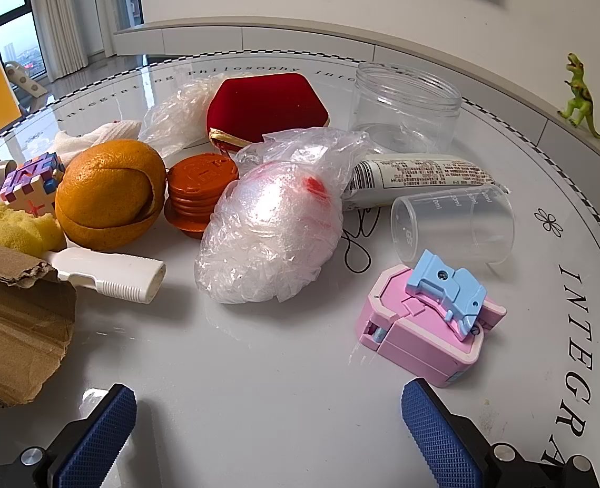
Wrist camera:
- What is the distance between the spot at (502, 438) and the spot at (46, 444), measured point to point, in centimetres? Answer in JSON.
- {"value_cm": 18.0}
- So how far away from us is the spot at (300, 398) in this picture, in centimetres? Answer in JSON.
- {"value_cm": 10.3}
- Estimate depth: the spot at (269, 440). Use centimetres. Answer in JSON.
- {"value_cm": 9.2}
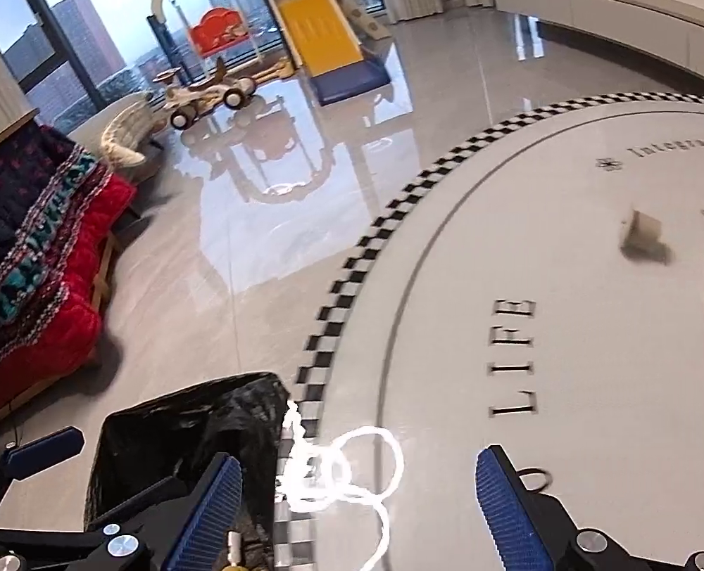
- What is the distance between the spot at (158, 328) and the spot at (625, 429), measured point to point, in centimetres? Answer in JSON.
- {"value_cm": 107.8}
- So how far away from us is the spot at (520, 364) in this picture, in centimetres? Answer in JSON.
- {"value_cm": 21.2}
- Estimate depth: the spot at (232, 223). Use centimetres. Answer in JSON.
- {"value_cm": 129.0}
